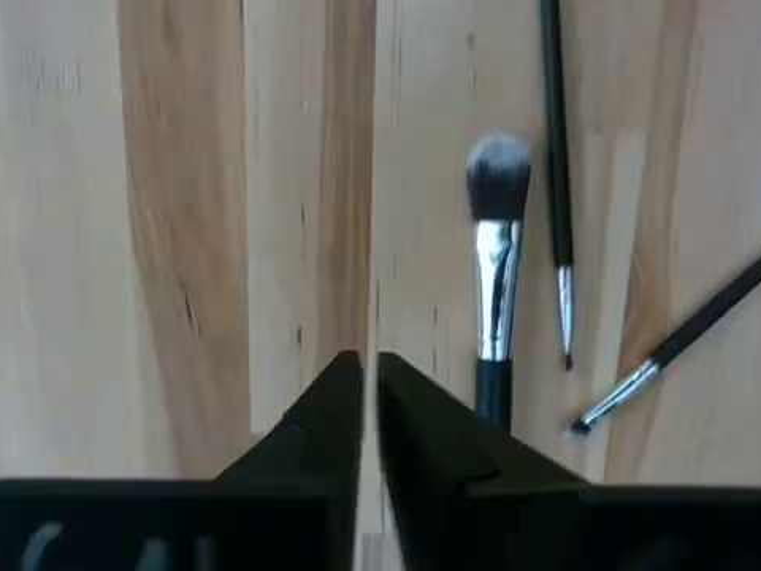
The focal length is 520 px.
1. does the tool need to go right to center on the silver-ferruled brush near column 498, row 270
yes
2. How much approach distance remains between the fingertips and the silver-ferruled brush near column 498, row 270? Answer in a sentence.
The silver-ferruled brush near column 498, row 270 is 7.1 cm ahead.
